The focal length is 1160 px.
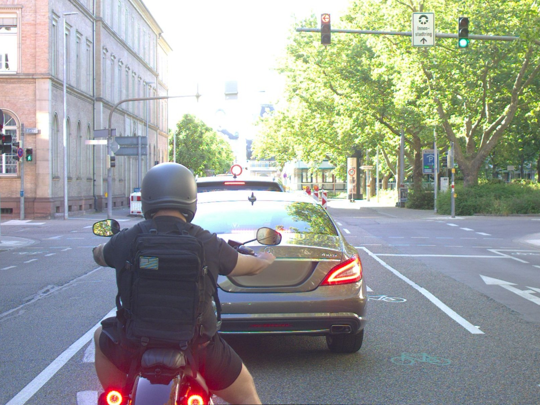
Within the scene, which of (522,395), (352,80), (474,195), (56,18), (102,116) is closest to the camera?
(522,395)

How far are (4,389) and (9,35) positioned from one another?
137 feet

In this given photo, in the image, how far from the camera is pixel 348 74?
249ft

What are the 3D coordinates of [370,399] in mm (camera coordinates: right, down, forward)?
(708, 1385, 8196)

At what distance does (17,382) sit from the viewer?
9.06 metres

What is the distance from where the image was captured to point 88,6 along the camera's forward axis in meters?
55.3

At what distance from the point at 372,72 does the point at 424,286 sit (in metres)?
52.8

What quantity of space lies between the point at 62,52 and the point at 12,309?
35846mm

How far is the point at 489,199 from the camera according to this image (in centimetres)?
5462

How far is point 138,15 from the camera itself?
73050 mm

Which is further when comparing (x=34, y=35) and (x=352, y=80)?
(x=352, y=80)

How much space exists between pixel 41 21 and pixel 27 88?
112 inches

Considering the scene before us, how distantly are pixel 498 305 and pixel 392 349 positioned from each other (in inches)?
170

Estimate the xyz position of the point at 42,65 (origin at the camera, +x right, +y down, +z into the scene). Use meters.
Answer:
(-9.52, -5.67, 48.40)

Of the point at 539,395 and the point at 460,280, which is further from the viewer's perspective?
the point at 460,280

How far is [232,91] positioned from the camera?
51.8 m

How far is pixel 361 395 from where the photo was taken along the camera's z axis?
27.5 ft

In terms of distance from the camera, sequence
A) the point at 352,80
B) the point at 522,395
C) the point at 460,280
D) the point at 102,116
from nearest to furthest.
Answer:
the point at 522,395, the point at 460,280, the point at 102,116, the point at 352,80

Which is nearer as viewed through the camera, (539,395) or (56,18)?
(539,395)

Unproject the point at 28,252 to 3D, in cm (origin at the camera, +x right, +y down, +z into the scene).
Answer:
(-551, 114, 2637)

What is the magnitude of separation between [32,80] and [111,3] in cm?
1361

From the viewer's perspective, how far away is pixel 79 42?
53855mm

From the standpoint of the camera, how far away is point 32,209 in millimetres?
48272
